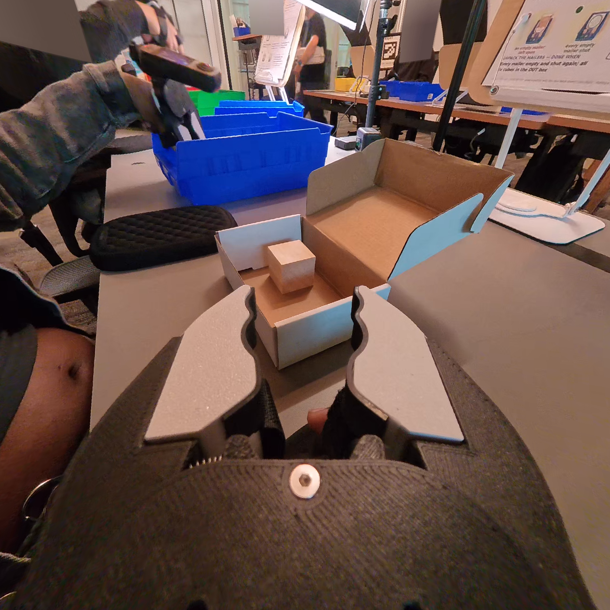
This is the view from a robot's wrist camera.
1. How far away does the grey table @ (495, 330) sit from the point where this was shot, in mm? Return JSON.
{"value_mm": 251}
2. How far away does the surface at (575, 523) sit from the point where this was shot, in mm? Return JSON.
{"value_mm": 145}
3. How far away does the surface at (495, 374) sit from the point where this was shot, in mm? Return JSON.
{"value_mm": 215}
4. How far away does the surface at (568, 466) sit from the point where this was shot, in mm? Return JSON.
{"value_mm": 166}
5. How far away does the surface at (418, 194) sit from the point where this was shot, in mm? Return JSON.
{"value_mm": 280}
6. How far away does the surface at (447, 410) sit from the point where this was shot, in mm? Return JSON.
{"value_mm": 68}
